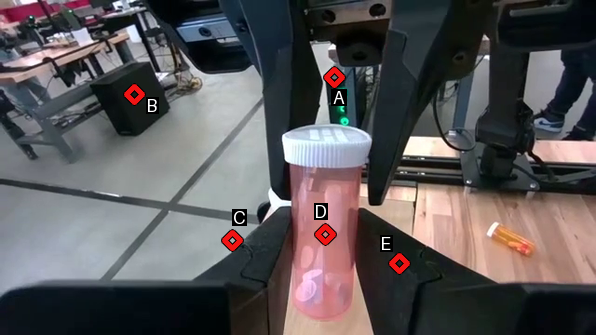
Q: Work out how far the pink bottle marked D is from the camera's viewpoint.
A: 0.09 meters.
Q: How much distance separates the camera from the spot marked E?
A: 0.07 meters.
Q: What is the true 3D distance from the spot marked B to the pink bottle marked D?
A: 3.30 meters.
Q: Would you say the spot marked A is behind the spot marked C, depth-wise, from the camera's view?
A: Yes.
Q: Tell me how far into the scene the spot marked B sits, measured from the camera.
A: 2.88 meters.
